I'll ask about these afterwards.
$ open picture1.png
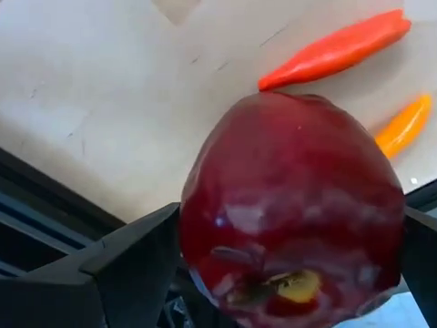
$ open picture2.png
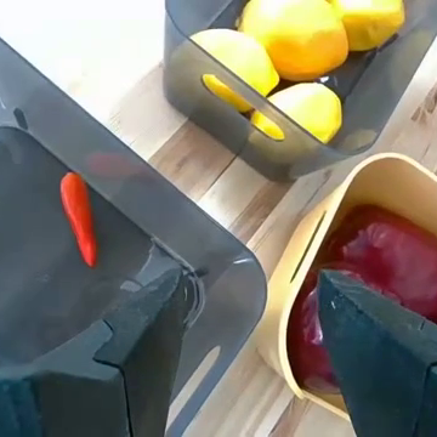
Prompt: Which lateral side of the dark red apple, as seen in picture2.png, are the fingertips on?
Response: Left.

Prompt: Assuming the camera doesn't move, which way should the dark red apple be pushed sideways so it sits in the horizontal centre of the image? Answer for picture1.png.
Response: Left.

